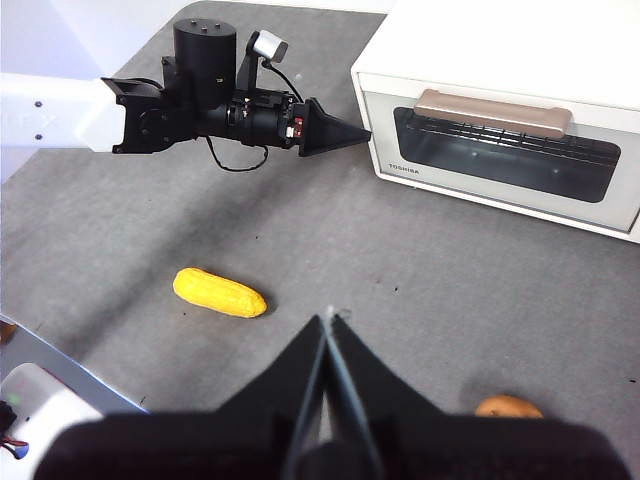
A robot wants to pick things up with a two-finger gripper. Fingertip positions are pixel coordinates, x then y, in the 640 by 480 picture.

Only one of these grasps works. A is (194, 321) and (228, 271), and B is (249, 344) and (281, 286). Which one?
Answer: A

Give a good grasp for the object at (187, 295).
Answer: [[212, 329], [239, 271]]

